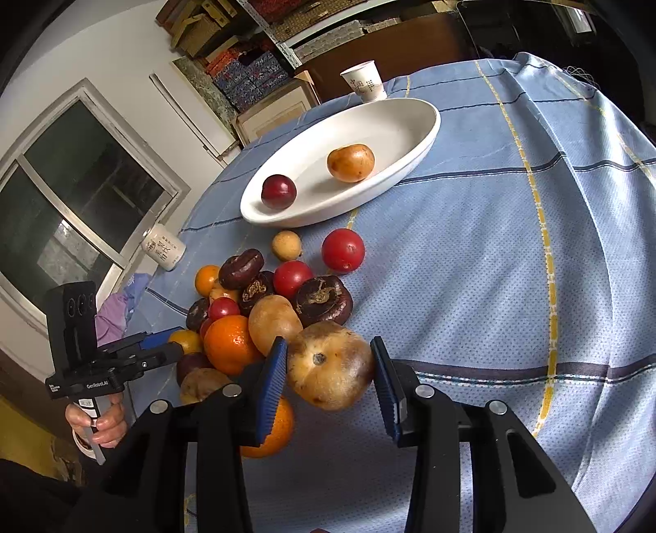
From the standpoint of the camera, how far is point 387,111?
0.289m

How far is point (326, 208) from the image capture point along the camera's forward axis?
191mm

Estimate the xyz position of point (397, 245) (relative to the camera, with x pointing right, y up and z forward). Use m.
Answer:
(0.049, 0.025, 0.178)

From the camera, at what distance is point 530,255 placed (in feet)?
0.387

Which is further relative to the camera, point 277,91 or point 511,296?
point 277,91

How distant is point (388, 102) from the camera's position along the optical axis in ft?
0.930

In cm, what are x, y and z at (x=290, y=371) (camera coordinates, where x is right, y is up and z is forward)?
(-1.9, -4.4, 11.5)

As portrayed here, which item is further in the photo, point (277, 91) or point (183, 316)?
point (277, 91)

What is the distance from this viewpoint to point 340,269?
17.9 cm

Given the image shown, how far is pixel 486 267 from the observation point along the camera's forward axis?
13.2 centimetres

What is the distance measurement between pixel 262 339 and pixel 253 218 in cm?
14.1

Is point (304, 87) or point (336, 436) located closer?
point (336, 436)

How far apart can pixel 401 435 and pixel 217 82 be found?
6.589 ft

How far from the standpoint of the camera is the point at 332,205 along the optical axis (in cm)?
18.8

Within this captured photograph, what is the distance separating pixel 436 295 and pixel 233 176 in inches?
23.20

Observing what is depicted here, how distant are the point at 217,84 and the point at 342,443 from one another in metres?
2.005

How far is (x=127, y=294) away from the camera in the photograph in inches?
28.97

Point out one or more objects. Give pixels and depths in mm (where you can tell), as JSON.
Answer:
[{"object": "orange", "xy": [276, 431]}, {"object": "paper cup", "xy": [365, 83], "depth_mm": 367}]
